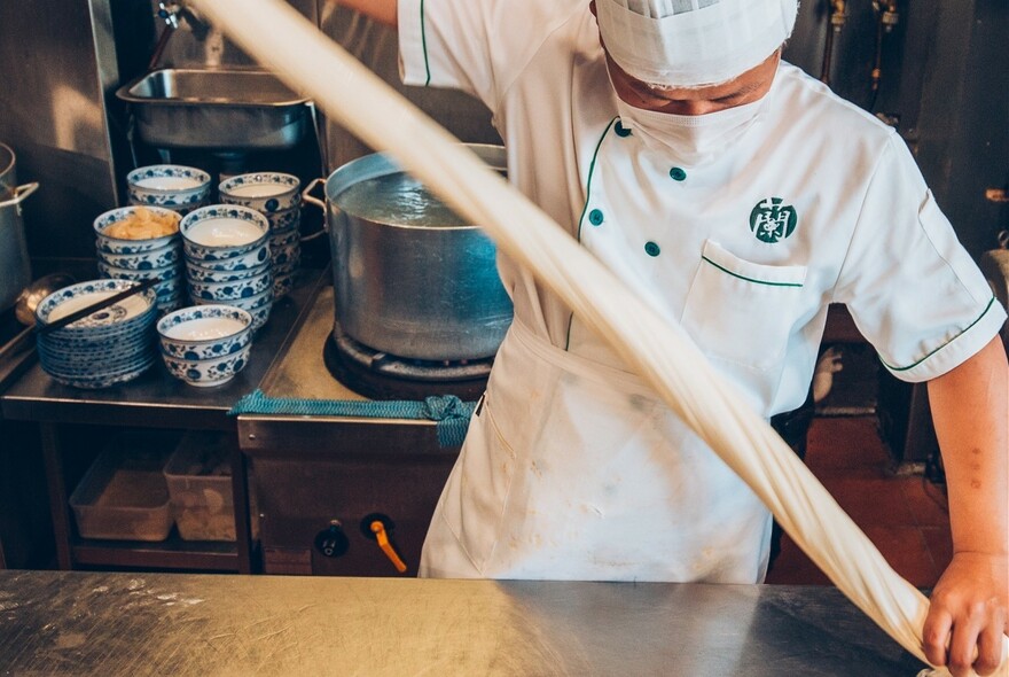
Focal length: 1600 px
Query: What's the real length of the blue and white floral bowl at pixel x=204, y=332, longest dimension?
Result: Approximately 0.14 m
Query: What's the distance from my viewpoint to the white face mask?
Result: Approximately 1.74 m
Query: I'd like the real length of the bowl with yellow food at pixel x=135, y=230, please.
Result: Approximately 0.13 m
